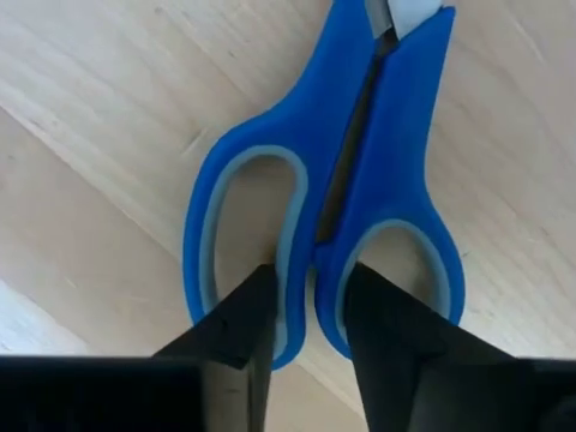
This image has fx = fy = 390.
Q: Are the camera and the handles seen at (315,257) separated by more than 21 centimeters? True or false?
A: False
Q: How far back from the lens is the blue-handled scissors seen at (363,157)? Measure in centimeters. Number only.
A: 9.1
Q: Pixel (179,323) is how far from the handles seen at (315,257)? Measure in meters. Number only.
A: 0.051
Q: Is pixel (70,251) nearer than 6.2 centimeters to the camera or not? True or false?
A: False
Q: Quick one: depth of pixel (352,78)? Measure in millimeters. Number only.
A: 86
